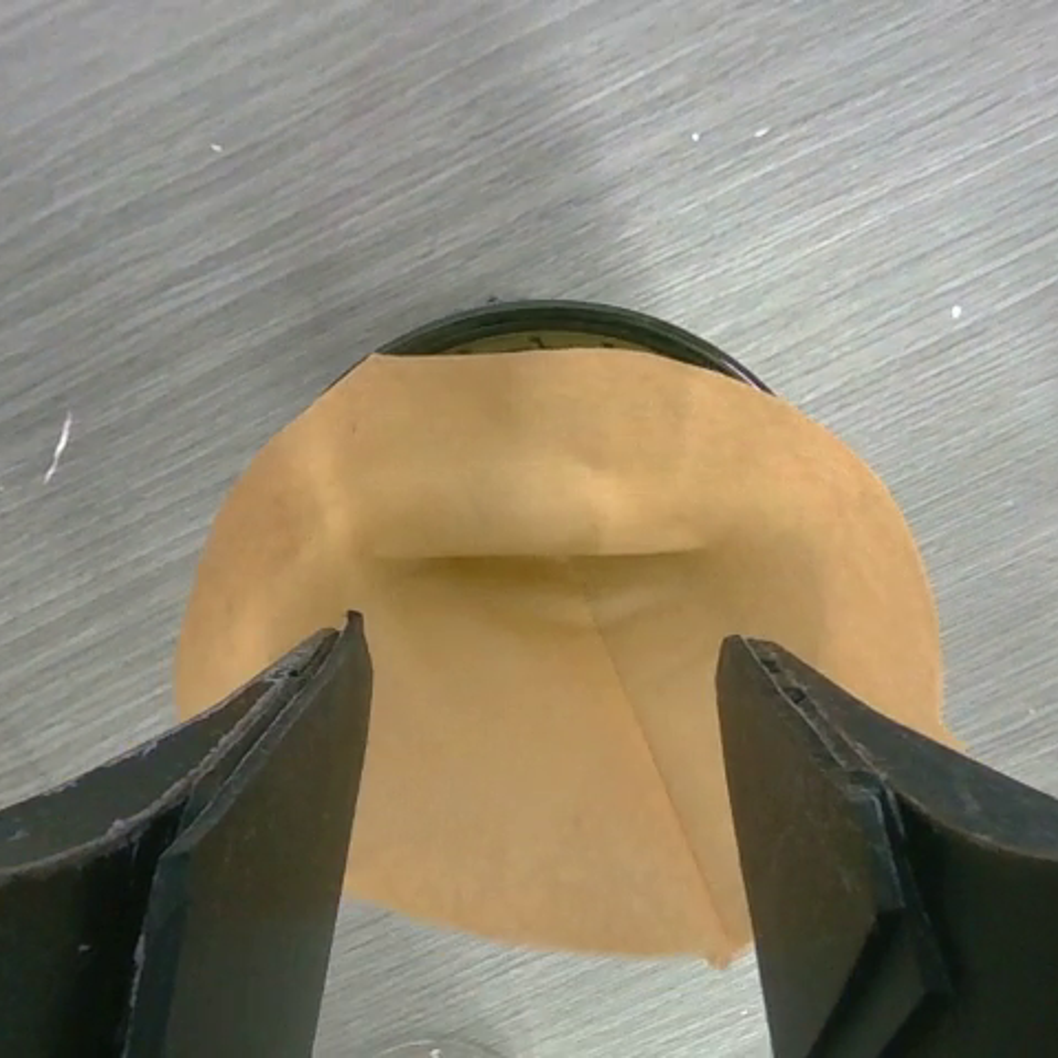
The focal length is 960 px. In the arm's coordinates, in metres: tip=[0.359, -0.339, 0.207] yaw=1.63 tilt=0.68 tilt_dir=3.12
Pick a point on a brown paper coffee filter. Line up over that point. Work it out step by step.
Brown paper coffee filter: at (571, 512)
Where the gripper would land: (537, 588)
Gap right in the image ≈ 0.006 m
Gap up in the image ≈ 0.018 m
Image right, in the arm's axes = (cos(yaw), sin(yaw)) = (cos(1.63), sin(1.63)) = (-0.059, 0.998)
Image up, in the arm's axes = (-sin(yaw), cos(yaw)) = (-0.998, -0.059)
Move = gap right · image right + gap up · image up = 0.006 · (-0.059, 0.998) + 0.018 · (-0.998, -0.059) = (-0.018, 0.005) m
Goal = tip + move = (0.359, -0.339) + (-0.018, 0.005) = (0.341, -0.334) m
Length of the move = √((-0.018)² + 0.005²) = 0.019 m
Lined up to begin with (within 0.02 m)? 0.019 < 0.02, so yes
